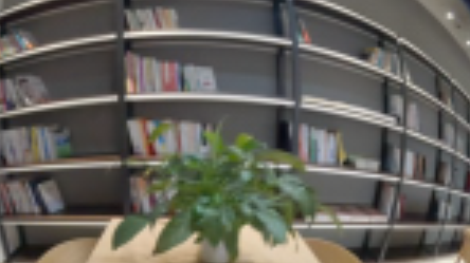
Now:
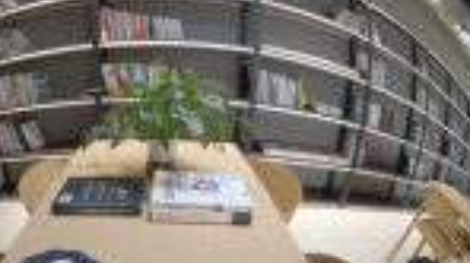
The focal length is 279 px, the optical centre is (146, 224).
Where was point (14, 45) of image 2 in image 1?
[30, 93]
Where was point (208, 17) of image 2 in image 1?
[241, 65]
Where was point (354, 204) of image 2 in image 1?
[389, 261]
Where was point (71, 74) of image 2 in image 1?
[94, 130]
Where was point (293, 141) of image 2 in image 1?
[331, 200]
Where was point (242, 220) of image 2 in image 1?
out of view
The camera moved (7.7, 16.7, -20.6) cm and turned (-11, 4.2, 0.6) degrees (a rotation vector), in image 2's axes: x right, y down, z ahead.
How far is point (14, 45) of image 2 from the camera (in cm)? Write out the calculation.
In image 1: (30, 93)
Lens distortion: too large to triangulate
Estimated depth ~ 165.8 cm
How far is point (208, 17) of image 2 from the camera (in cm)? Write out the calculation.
In image 1: (241, 65)
Lens distortion: too large to triangulate
Estimated depth ~ 168.5 cm
